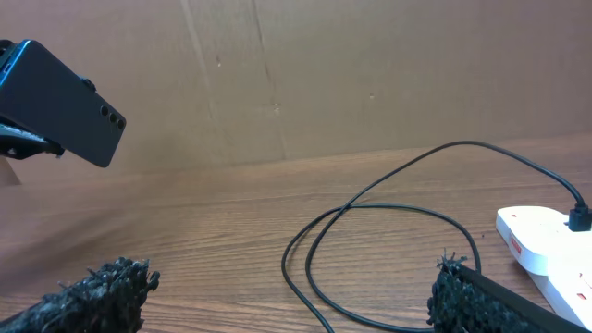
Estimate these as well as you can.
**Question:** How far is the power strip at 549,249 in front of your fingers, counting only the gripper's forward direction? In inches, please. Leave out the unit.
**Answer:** 5.2

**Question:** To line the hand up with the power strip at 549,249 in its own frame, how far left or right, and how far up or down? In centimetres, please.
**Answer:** right: 22.0, then down: 10.1

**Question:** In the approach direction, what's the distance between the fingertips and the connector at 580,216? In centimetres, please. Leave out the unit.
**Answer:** 13.9

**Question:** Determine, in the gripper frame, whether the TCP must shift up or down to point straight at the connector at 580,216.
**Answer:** down

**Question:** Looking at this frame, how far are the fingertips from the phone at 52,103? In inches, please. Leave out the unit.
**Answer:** 13.4

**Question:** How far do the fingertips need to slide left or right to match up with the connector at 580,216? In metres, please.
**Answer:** right: 0.240

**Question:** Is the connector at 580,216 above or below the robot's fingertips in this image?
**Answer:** above

